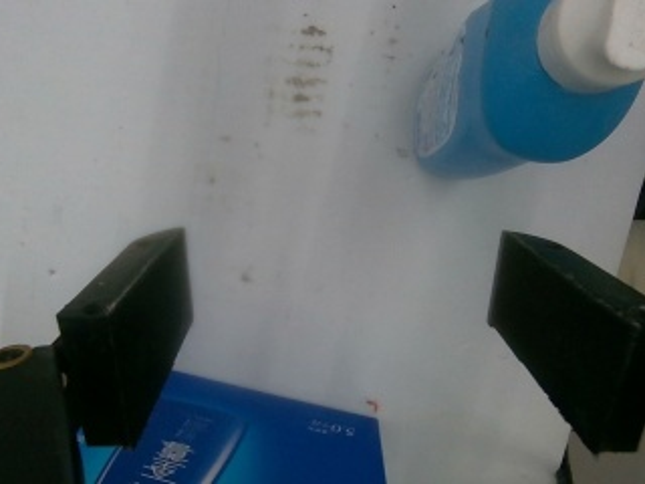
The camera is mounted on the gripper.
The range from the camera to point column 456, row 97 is 0.189 m.
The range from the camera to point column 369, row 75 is 0.303 m.
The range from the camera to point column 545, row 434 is 0.333 m.
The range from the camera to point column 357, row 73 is 0.303 m.
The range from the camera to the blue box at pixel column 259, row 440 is 0.272 m.
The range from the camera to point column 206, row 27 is 0.303 m.
